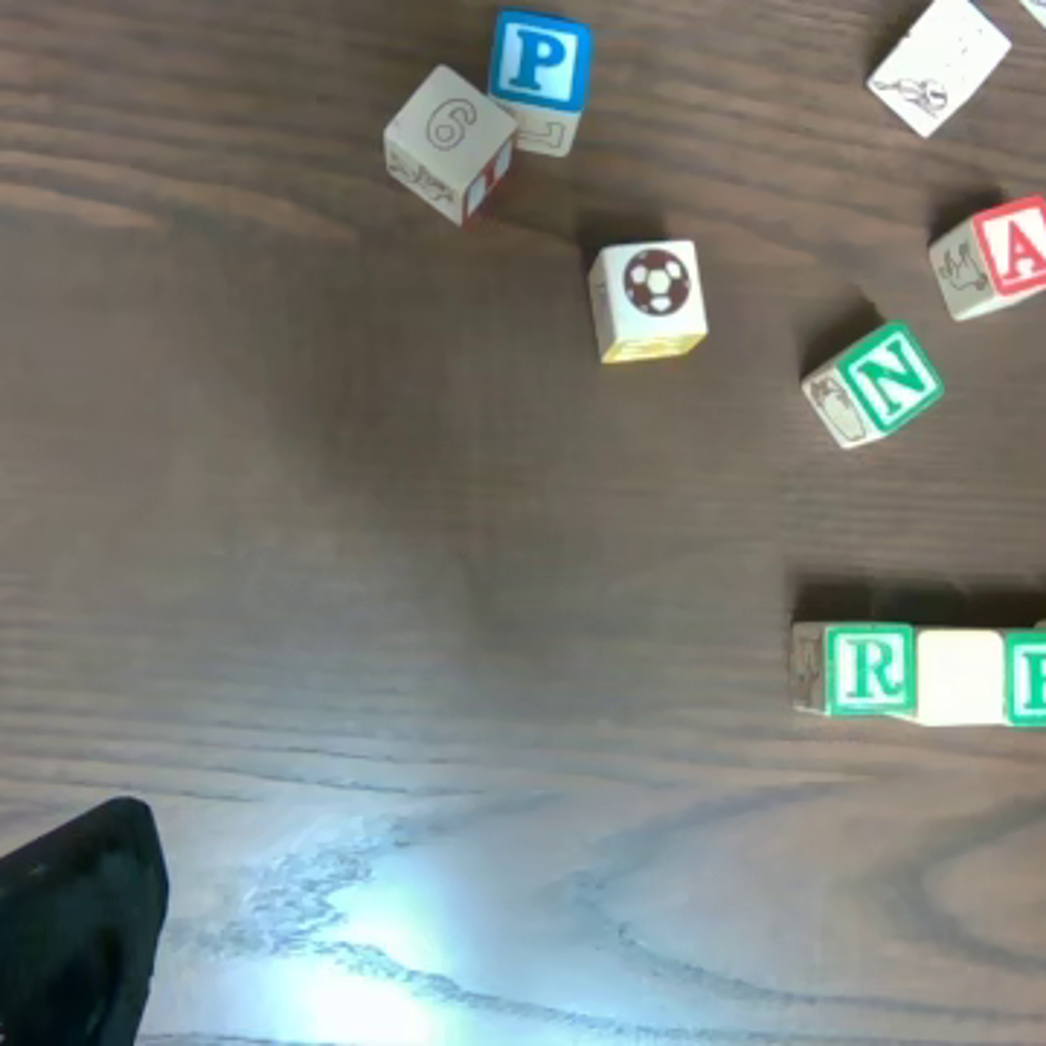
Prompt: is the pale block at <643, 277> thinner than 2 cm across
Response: no

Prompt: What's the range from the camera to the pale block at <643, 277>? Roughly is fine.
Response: About 29 cm from the camera.

